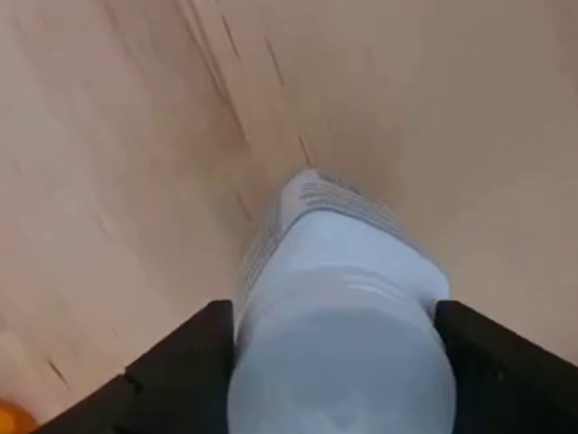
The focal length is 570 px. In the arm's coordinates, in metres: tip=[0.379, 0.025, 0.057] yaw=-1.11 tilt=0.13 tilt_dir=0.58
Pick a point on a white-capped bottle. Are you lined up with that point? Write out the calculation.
White-capped bottle: at (341, 371)
Going straight down, the gripper lands at: (341, 321)
Error right in the image ≈ -0.001 m
Error up in the image ≈ 0.000 m
Image right, in the arm's axes = (cos(yaw), sin(yaw)) = (cos(-1.11), sin(-1.11)) = (0.445, -0.896)
Image up, in the arm's axes = (-sin(yaw), cos(yaw)) = (0.896, 0.445)
Move = error right * image right + error up * image up = -0.001 * (0.445, -0.896) + 0.000 * (0.896, 0.445) = (0.000, 0.001) m
Goal = tip + move = (0.379, 0.025) + (0.000, 0.001) = (0.379, 0.026) m
Distance to move = sqrt(0.000^2 + 0.001^2) = 0.001 m
Lined up (within 0.02 m)? 0.001 < 0.02, so yes
